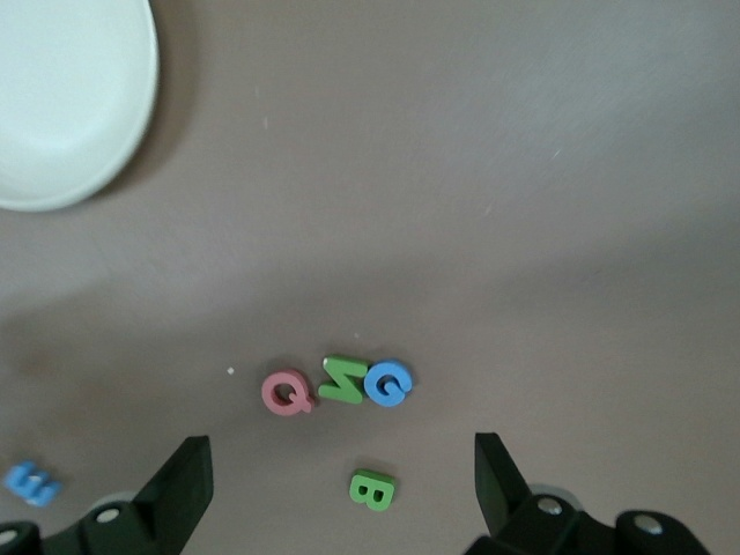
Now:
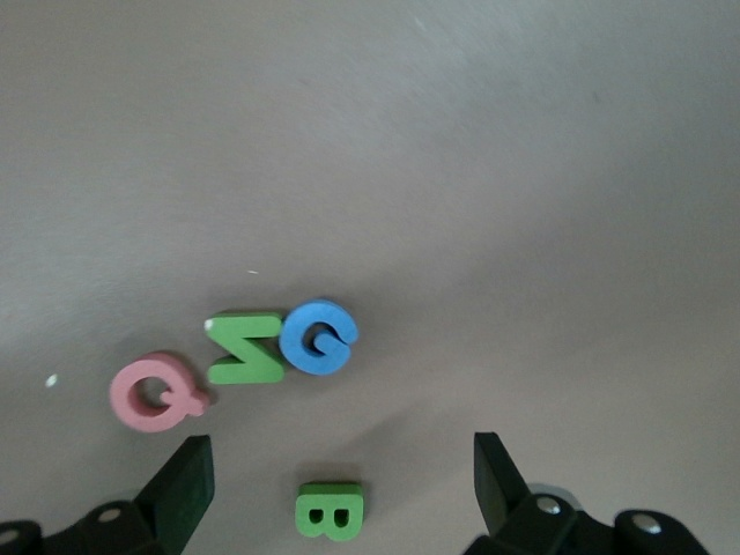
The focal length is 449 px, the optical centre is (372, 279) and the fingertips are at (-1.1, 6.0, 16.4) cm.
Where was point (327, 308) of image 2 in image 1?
[396, 367]
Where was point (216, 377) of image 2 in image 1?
[322, 392]
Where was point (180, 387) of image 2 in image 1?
[301, 393]
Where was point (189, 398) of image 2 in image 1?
[304, 400]
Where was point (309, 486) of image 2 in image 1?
[362, 471]
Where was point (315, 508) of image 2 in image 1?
[363, 485]
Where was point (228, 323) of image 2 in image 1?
[336, 363]
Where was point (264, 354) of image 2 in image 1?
[353, 385]
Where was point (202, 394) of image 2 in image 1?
[312, 400]
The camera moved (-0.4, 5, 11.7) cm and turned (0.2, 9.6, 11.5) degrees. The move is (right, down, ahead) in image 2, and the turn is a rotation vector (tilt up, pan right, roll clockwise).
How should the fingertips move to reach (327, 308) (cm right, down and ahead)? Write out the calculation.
In image 1: (396, 367)
Lens distortion: small
Corrected for the turn = (396, 367) rotated by (-0.2, -9.6, -11.5) degrees = (338, 370)
Disparity in y = 370 - 308 = 62 px
Pixels from centre = 370 - 279 = 91 px
Depth = (focal length · move down - pixels from centre · move ahead) / disparity = (449 · 5 - 91 · 11.7) / 62 = (2245 - 1064.7) / 62 = 1180.3 / 62 = 19.0 cm
Right of the camera = (x - centre x) · depth / focal length = (327 - 372) · 19.0 / 449 = -1.9 cm
Down from the camera = (y - centre y) · depth / focal length = (308 - 279) · 19.0 / 449 = 1.2 cm
Offset = (right, down, depth) - fingertips = (-1.9, 1.2, 19.0) - (-1.1, 6.0, 16.4) = (-0.8, -4.8, 2.6) cm
Would closing now pinch that exact spot? no
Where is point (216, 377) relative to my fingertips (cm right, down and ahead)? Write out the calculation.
In image 1: (322, 392)
Lens distortion: small
Corrected for the turn = (322, 392) rotated by (-0.2, -9.6, -11.5) degrees = (269, 413)
Disparity in x = 269 - 216 = 53 px
Pixels from centre = 269 - 372 = -103 px
Depth = (focal length · move right - pixels from centre · move ahead) / disparity = (449 · (-0.4) - (-103) · 11.7) / 53 = (-179.6 - (-1205.1)) / 53 = 1025.5 / 53 = 19.3 cm
Right of the camera = (x - centre x) · depth / focal length = (216 - 372) · 19.3 / 449 = -6.7 cm
Down from the camera = (y - centre y) · depth / focal length = (377 - 279) · 19.3 / 449 = 4.2 cm
Offset = (right, down, depth) - fingertips = (-6.7, 4.2, 19.3) - (-1.1, 6.0, 16.4) = (-5.6, -1.8, 2.9) cm
Would closing now pinch that exact spot? no
